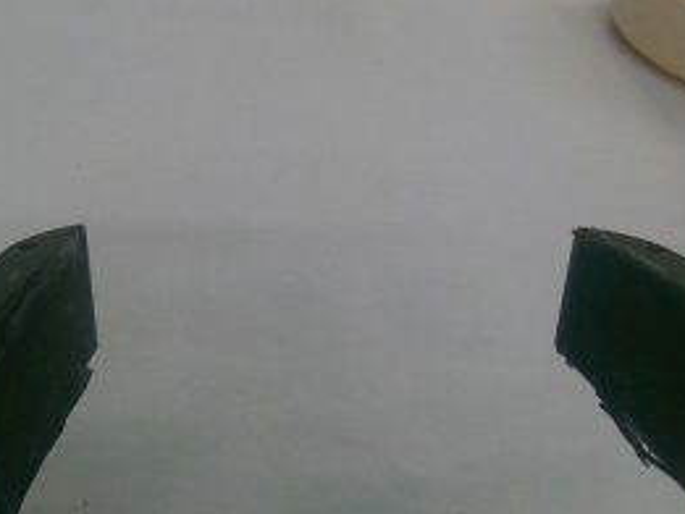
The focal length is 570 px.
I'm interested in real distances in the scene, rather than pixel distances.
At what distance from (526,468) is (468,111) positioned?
14.0cm

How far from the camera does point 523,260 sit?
180 millimetres

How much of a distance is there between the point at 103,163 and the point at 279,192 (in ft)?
0.175

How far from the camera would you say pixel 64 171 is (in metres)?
0.155

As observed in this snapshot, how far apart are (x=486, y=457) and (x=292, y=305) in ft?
0.187

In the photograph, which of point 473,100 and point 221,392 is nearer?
point 221,392

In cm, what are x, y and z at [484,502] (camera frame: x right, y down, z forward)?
(3.0, 5.2, 12.7)

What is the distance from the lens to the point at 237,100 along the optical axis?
197 millimetres

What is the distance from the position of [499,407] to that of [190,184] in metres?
0.103

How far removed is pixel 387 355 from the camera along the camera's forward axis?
0.145 m

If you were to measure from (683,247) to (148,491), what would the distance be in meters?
0.183

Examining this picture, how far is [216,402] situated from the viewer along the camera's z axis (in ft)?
0.408

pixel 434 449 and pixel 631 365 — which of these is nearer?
pixel 631 365

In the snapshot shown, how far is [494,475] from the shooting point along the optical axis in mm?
132

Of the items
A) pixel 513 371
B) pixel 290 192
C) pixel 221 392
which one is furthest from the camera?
pixel 290 192

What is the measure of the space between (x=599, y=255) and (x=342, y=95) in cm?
13.9

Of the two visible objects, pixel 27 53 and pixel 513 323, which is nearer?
pixel 513 323

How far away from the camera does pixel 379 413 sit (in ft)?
0.439

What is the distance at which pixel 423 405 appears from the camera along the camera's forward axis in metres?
0.138

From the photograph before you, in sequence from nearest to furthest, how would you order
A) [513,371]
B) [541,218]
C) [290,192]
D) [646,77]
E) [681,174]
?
[513,371], [290,192], [541,218], [681,174], [646,77]

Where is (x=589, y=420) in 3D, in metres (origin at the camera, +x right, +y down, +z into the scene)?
(0.059, 0.040, 0.148)

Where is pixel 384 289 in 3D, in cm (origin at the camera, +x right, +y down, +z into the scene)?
(1.1, 0.9, 15.8)

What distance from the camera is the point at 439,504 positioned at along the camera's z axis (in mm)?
124
